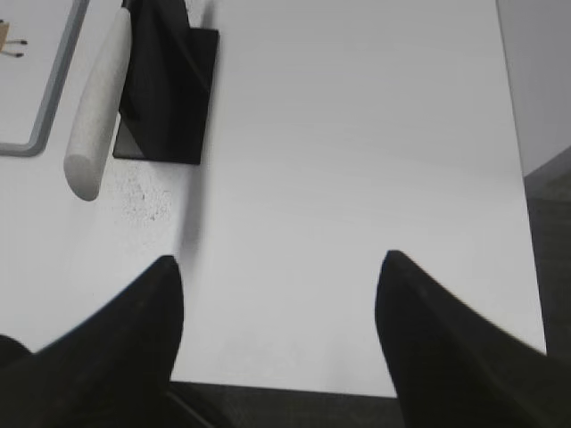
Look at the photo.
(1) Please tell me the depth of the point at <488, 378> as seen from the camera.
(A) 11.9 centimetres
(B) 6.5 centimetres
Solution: B
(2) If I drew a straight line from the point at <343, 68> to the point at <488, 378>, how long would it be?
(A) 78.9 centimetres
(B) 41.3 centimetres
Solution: B
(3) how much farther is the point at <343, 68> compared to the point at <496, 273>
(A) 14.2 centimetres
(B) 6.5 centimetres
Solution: B
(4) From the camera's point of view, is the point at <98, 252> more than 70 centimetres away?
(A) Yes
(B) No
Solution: B
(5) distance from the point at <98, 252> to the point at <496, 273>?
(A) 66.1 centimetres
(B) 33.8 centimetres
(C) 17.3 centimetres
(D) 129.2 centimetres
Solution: B
